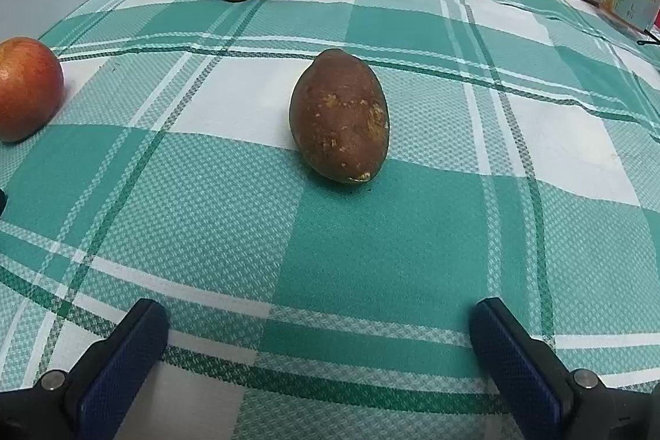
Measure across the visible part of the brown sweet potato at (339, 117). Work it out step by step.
Real span ≈ 3.9 cm
Endpoints: (288, 117), (388, 117)
Span in pixels = 388 - 288 = 100 px
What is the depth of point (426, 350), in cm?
10.1
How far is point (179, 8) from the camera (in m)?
0.268
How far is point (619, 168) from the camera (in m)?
0.151
